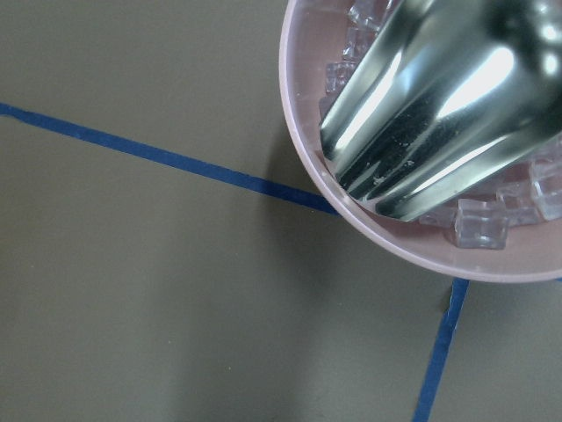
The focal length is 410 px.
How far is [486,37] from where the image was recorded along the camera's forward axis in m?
0.198

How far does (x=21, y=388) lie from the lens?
0.981 feet

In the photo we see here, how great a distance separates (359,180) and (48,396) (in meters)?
0.274

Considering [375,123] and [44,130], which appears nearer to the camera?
[375,123]

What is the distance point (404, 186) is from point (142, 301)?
0.653 ft

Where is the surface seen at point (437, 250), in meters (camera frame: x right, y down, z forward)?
(0.083, 0.022, 0.218)

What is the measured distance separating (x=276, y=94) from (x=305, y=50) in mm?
75

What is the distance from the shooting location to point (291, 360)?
11.12 inches

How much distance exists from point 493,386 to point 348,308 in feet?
0.355

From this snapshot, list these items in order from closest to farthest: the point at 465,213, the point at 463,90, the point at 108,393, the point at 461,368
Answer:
the point at 463,90 → the point at 465,213 → the point at 461,368 → the point at 108,393

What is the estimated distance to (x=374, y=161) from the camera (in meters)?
0.217

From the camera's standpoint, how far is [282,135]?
0.945ft

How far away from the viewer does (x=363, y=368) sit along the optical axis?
27.8cm

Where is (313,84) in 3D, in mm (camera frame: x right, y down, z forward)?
(18, -71, 232)

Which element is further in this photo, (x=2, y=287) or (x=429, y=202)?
(x=2, y=287)

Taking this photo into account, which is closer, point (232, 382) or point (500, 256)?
point (500, 256)

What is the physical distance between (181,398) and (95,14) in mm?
289

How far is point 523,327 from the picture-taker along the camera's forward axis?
270 millimetres

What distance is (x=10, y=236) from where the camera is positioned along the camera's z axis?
304 mm

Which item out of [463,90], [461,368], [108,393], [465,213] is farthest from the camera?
[108,393]

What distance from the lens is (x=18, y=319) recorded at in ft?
0.987

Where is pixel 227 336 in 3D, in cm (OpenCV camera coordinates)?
(-3.8, 8.9, 28.7)

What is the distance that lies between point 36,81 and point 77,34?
0.154 ft
